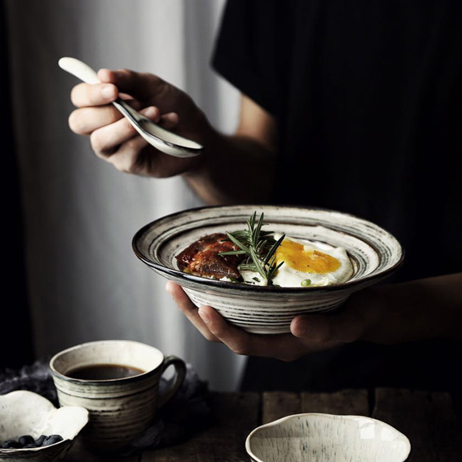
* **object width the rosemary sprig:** 5.3 cm
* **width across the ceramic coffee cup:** 8.9 cm
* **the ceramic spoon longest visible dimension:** 14.1 cm
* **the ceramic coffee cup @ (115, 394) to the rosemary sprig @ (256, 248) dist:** 16.4 cm
